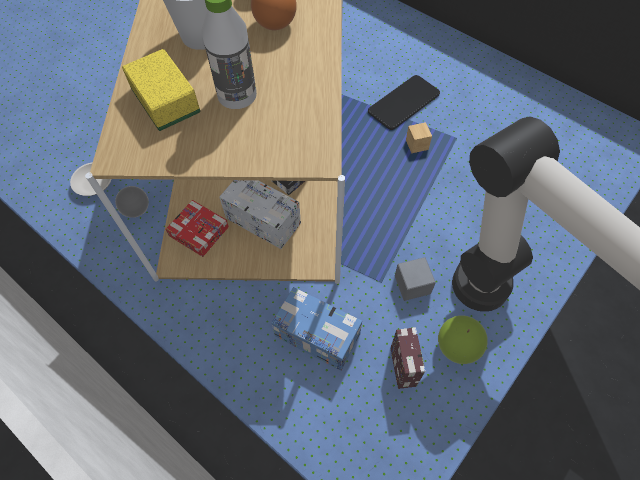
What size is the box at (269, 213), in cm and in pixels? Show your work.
Physical size ≈ 14.0 cm
Opposite edges: (226, 189), (295, 228)
Size in pixels = √((295 - 226)² + (228 - 189)²) = 79 px
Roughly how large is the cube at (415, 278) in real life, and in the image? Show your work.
Physical size ≈ 6.0 cm
Opposite edges: (397, 283), (432, 274)
Size in pixels = √((432 - 397)² + (283 - 274)²) = 36 px
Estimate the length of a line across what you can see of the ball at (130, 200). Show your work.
Physical size ≈ 5.8 cm
Opposite edges: (120, 190), (143, 213)
Size in pixels = √((143 - 120)² + (213 - 190)²) = 33 px
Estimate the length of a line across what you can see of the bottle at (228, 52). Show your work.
Physical size ≈ 5.1 cm
Opposite edges: (207, 56), (249, 50)
Size in pixels = √((249 - 207)² + (56 - 50)²) = 42 px
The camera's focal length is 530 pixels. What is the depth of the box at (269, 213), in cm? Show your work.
Distance from the camera = focal length · physical size / size in pixels = 530 · 14.0 / 79 = 93.9 cm
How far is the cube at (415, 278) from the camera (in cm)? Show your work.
Distance from the camera = focal length · physical size / size in pixels = 530 · 6.0 / 36 = 88.3 cm
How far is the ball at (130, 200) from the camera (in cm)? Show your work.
Distance from the camera = focal length · physical size / size in pixels = 530 · 5.8 / 33 = 93.2 cm
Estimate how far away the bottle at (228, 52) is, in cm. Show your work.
Distance from the camera = focal length · physical size / size in pixels = 530 · 5.1 / 42 = 64.4 cm
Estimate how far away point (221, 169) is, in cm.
67.3
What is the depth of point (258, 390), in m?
0.839
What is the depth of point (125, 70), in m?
0.705
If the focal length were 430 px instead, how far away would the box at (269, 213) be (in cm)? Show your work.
Distance from the camera = focal length · physical size / size in pixels = 430 · 14.0 / 79 = 76.2 cm
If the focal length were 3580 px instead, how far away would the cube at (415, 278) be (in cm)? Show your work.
Distance from the camera = focal length · physical size / size in pixels = 3580 · 6.0 / 36 = 596.7 cm
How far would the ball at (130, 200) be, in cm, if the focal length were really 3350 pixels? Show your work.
Distance from the camera = focal length · physical size / size in pixels = 3350 · 5.8 / 33 = 588.8 cm
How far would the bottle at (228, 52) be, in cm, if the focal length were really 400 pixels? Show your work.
Distance from the camera = focal length · physical size / size in pixels = 400 · 5.1 / 42 = 48.6 cm
